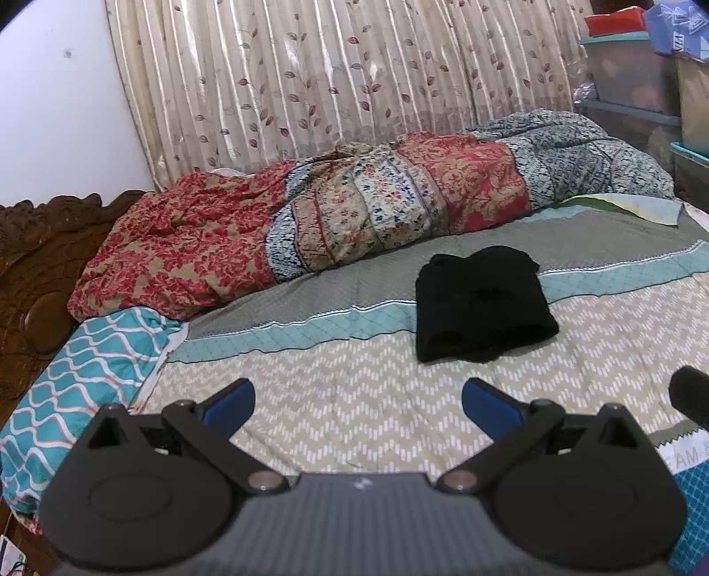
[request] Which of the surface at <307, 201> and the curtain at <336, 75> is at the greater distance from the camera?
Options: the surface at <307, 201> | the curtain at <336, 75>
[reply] the curtain at <336, 75>
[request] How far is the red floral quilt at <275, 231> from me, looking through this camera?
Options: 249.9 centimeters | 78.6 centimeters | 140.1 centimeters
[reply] 78.6 centimeters
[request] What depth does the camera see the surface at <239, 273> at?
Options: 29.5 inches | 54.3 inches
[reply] 29.5 inches
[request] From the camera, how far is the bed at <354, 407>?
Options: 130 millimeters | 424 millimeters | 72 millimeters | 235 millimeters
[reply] 424 millimeters
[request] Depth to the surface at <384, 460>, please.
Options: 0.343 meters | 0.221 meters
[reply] 0.343 meters
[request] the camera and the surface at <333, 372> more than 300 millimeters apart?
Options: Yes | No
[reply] Yes
